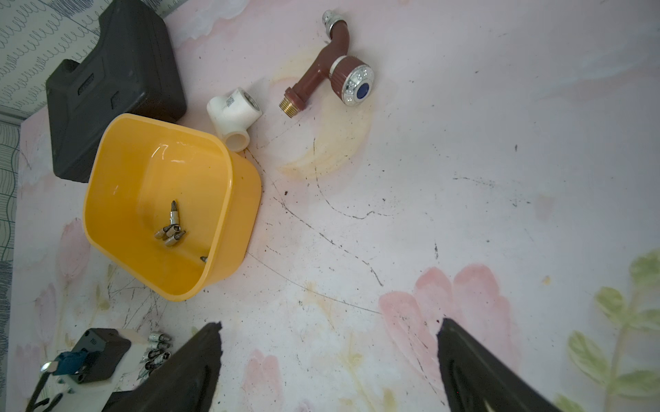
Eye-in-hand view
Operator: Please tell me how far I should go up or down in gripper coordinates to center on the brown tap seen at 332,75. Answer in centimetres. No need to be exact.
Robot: 9 centimetres up.
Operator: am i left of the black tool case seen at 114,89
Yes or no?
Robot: No.
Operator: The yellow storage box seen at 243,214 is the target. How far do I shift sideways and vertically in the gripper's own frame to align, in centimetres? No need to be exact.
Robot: 9 centimetres to the left and 3 centimetres down.
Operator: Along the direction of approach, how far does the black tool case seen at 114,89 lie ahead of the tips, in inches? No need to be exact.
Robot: 11 inches.
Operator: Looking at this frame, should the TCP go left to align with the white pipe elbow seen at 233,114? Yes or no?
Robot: Yes.
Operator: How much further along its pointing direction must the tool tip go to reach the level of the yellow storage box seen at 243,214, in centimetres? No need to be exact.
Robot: 15 centimetres.
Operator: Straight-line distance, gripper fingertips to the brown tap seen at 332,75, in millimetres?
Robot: 214 millimetres.
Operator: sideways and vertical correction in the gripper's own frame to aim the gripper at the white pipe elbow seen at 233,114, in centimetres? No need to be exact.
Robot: 11 centimetres to the left and 5 centimetres up.
